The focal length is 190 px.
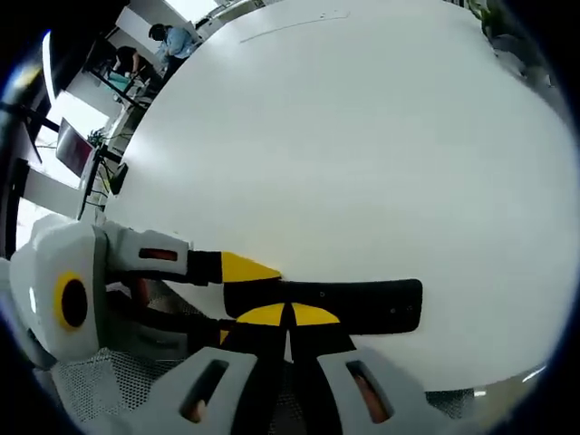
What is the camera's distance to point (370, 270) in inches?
4.86

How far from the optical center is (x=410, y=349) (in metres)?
0.093

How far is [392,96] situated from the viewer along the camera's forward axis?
0.146 metres

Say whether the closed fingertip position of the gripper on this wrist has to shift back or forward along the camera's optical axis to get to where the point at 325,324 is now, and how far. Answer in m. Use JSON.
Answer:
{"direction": "back", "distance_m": 0.049}

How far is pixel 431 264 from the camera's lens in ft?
0.346

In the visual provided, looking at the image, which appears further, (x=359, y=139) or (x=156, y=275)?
(x=359, y=139)

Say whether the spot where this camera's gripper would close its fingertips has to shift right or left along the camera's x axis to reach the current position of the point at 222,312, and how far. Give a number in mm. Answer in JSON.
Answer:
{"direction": "left", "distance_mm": 74}

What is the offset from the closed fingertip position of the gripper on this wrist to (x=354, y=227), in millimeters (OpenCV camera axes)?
(37, -48, 8)

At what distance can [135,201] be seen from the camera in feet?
0.998

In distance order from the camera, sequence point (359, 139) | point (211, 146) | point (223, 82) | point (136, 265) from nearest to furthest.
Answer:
point (136, 265) → point (359, 139) → point (211, 146) → point (223, 82)

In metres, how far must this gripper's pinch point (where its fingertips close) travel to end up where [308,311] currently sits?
0.037

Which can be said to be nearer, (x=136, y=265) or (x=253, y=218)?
(x=136, y=265)

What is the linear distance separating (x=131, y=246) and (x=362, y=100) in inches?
9.14

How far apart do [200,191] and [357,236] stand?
181 mm

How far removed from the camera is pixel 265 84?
225 millimetres

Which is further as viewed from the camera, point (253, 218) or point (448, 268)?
point (253, 218)

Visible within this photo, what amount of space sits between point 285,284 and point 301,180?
0.086m

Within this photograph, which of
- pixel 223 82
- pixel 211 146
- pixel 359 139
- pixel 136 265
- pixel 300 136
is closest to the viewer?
pixel 136 265

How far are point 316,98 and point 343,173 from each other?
103mm

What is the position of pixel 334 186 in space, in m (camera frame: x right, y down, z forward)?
(0.037, -0.025, 0.150)

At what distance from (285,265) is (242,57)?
16.72 inches

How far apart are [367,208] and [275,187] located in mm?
83

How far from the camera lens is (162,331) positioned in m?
0.086

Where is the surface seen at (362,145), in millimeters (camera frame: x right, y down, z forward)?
(64, -62, 148)

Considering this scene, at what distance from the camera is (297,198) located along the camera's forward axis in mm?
160

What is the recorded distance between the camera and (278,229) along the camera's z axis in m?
0.160

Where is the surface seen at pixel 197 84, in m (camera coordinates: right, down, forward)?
(-0.226, -0.327, 0.345)
